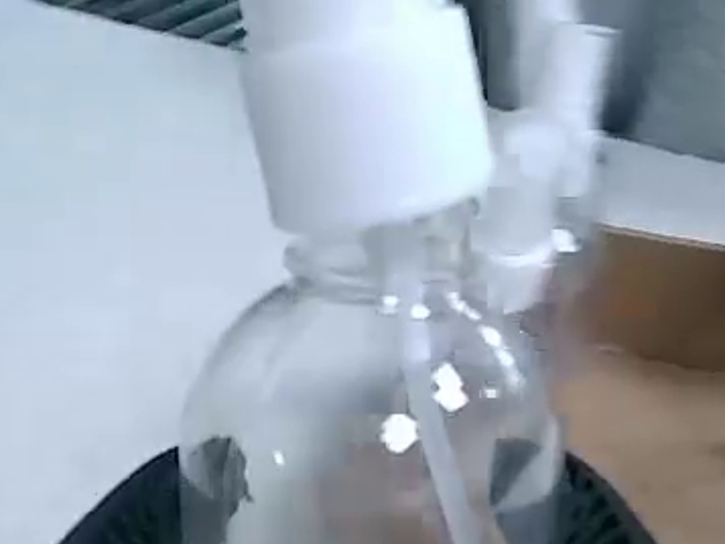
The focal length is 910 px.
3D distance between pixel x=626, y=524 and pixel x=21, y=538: 25.5 cm
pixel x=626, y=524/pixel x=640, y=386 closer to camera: pixel x=626, y=524
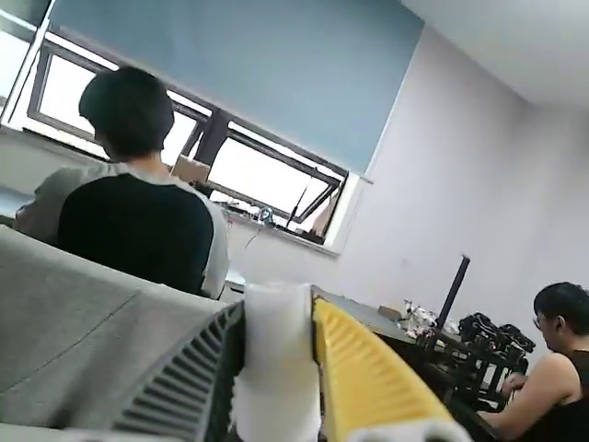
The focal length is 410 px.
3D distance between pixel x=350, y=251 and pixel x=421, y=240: 49.9 cm
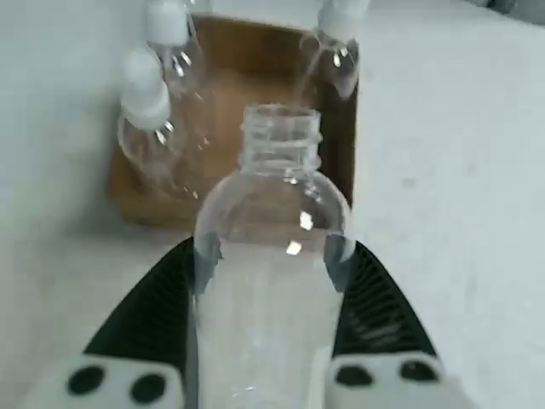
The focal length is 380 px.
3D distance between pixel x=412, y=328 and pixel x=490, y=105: 33.6 cm
